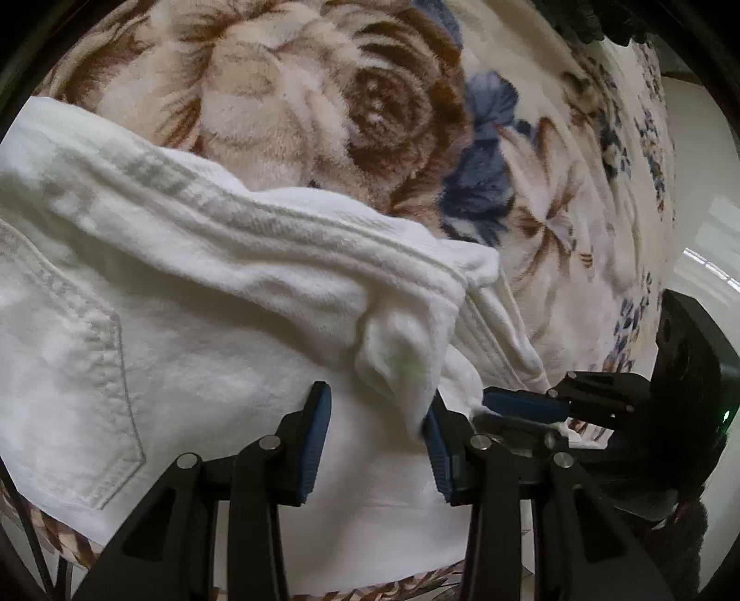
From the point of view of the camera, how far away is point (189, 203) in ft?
0.25

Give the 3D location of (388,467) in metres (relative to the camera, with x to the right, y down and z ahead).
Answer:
(0.008, 0.083, 0.135)

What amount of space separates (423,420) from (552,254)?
0.14 m

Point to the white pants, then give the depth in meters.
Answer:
[194,324], 0.093 meters

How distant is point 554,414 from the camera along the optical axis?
0.13 meters

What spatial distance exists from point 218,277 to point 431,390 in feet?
0.28

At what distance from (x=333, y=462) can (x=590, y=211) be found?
254mm

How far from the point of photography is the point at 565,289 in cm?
17.4

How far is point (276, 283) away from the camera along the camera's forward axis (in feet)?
0.30

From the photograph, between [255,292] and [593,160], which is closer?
[255,292]

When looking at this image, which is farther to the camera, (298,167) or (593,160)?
(593,160)

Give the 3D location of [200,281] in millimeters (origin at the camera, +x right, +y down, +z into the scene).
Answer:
(-59, -10, 83)

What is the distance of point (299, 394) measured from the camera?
0.11 meters

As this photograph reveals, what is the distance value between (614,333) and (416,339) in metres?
0.30

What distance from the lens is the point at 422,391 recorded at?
10.2cm

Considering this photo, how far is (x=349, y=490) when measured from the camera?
0.446 feet

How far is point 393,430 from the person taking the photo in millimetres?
126

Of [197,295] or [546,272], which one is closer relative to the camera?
[197,295]
